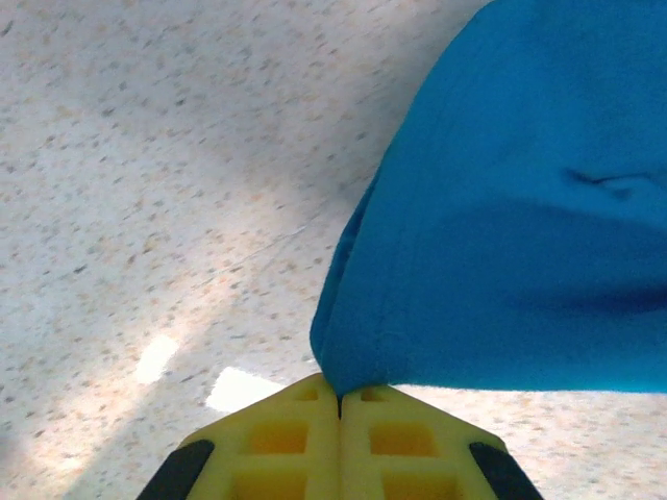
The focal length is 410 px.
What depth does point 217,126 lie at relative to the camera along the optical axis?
20.2 centimetres

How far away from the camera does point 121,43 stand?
196mm

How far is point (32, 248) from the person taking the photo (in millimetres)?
201

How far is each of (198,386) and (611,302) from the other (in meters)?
0.218

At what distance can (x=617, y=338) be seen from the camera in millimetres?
201

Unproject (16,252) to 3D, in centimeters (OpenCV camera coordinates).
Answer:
(-15.8, 0.2, 20.0)

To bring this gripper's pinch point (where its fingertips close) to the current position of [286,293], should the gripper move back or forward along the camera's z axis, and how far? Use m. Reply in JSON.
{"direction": "forward", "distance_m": 0.118}

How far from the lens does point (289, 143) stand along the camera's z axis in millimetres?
205

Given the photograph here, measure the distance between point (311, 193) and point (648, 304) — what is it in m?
0.182

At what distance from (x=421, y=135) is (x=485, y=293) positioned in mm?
85

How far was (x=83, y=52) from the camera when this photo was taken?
0.195m

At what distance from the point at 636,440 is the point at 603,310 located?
91 millimetres

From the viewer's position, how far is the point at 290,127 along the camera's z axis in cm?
20.5

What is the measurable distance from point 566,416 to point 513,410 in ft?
0.105

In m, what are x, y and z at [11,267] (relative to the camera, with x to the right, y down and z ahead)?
(-0.161, 0.009, 0.201)

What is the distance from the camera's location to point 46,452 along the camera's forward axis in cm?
20.9

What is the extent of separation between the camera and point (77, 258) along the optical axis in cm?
20.3

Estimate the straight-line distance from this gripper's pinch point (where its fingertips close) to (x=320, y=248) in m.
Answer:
0.123

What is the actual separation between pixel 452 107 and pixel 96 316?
0.677ft

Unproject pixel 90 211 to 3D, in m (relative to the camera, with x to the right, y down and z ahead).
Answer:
(-0.122, -0.019, 0.201)

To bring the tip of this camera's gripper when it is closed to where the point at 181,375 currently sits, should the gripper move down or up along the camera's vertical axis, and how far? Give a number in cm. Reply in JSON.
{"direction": "down", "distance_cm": 3.2}

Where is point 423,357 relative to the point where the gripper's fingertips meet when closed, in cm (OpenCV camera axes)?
(4.2, 1.8, 10.3)
